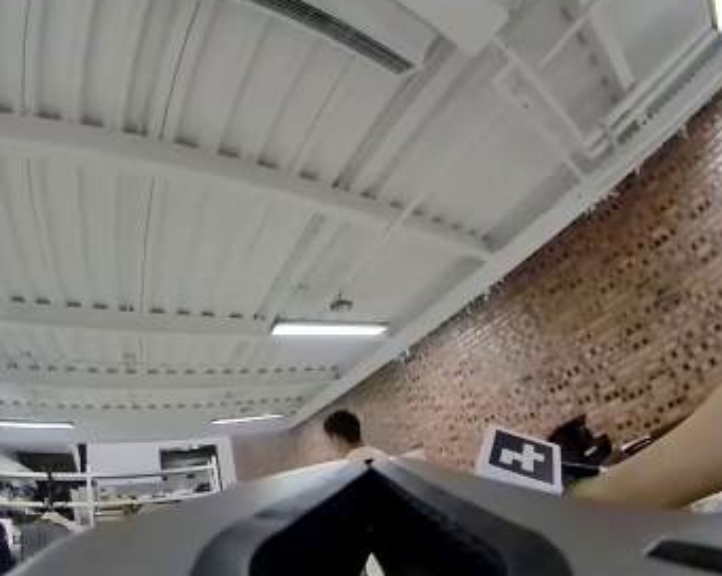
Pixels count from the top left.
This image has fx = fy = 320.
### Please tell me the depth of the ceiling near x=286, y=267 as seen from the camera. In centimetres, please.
It's 261.2cm away.

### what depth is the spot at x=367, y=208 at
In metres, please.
Maybe 2.149m.

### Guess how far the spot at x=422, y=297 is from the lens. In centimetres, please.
The camera is 356.8cm from the spot at x=422, y=297.

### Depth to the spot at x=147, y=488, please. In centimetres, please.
Its depth is about 332.4cm.

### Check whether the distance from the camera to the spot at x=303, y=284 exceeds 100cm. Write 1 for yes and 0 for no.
1

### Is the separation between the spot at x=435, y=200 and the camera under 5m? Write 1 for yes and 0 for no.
1

